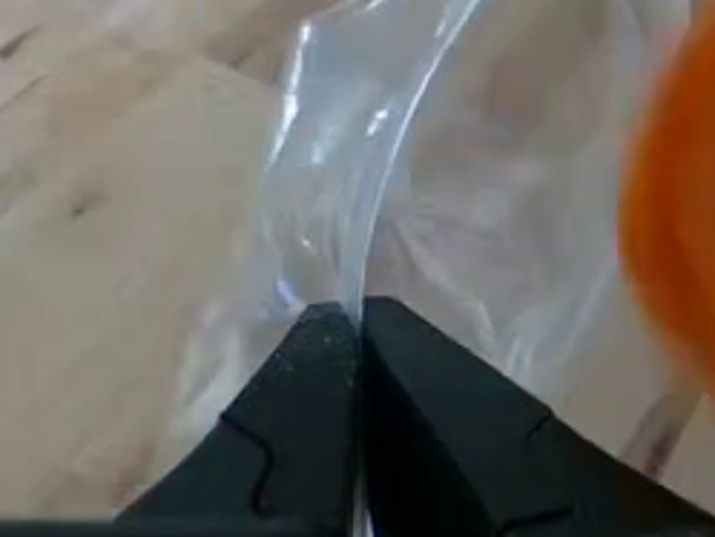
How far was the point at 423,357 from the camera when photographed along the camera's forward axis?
0.293 feet

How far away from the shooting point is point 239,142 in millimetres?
345

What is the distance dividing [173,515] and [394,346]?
0.121 feet

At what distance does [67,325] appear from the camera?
295mm

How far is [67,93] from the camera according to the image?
1.184 feet

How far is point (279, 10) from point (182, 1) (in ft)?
0.146

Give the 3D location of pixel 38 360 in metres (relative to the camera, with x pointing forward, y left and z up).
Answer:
(0.286, 0.100, -0.029)

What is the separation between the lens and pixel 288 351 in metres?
0.090

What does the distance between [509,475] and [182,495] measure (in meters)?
0.023

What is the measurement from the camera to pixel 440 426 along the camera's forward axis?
0.075 m

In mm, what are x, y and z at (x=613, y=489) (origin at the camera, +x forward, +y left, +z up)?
(66, -17, -15)

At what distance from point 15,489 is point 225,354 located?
0.237 ft

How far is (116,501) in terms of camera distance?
0.260m

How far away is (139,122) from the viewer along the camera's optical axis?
0.352 m

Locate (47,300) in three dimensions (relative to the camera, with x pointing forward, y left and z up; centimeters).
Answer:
(30.0, 10.2, -1.1)

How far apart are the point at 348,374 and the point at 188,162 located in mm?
266

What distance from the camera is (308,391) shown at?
81 millimetres

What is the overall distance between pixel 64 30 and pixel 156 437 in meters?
0.202
